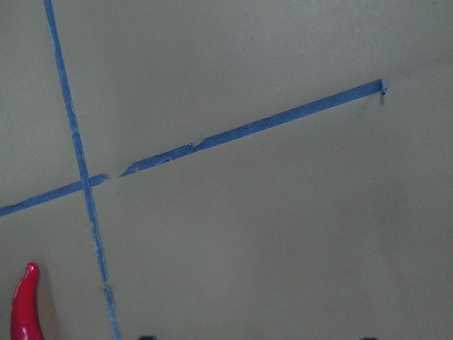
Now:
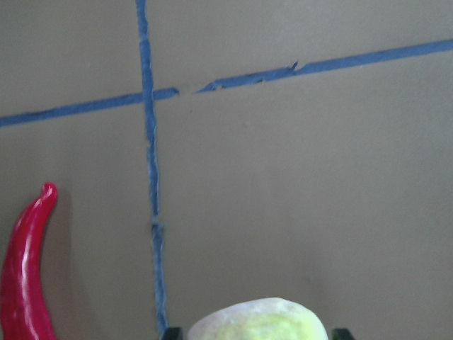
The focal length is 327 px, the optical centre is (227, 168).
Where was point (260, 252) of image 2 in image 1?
[179, 305]
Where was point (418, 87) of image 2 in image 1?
[296, 151]
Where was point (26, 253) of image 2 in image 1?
[24, 320]
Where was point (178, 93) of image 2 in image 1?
[106, 178]
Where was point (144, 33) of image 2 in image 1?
[74, 126]
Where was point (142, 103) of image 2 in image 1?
[82, 190]
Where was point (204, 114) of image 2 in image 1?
[128, 195]
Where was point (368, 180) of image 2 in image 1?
[255, 241]
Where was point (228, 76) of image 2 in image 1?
[142, 158]
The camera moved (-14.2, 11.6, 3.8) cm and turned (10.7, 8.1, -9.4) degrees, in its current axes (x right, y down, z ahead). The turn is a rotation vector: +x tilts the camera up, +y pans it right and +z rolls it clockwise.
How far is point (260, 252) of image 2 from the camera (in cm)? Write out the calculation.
Same point in image 1: (179, 305)
Lens distortion: small
Corrected for the turn = (179, 305) rotated by (-10.7, -8.1, 9.4) degrees = (92, 375)
Shift in x = 92 − 260 = -168 px
Pixels from centre = 92 − 227 = -135 px
Depth = (focal length × move right − pixels from centre × move ahead) / shift = (327 × (-14.2) − (-135) × 3.8) / (-168) = (-4643.4 − (-513)) / (-168) = -4130.4 / (-168) = 24.6 cm
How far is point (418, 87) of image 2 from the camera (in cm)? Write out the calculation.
Same point in image 1: (296, 151)
Lens distortion: small
Corrected for the turn = (296, 151) rotated by (-10.7, -8.1, 9.4) degrees = (246, 220)
Shift in x = 246 − 418 = -172 px
Pixels from centre = 246 − 227 = 19 px
Depth = (focal length × move right − pixels from centre × move ahead) / shift = (327 × (-14.2) − 19 × 3.8) / (-172) = (-4643.4 − 72.2) / (-172) = -4715.6 / (-172) = 27.4 cm
